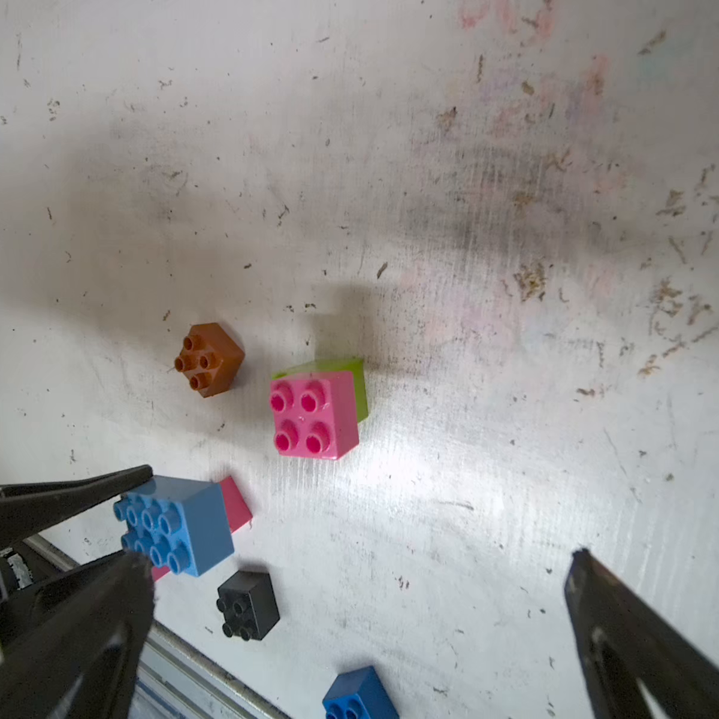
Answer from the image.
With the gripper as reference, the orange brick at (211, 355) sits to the left.
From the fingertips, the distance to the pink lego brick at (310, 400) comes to 82 millimetres.
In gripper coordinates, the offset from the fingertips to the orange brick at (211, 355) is 92 millimetres to the left, 23 millimetres down and 154 millimetres forward.
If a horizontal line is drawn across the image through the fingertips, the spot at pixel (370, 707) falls below it.
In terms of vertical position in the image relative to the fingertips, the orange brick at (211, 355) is further up.
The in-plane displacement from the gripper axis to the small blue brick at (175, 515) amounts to 88 millimetres to the left and 61 millimetres down.
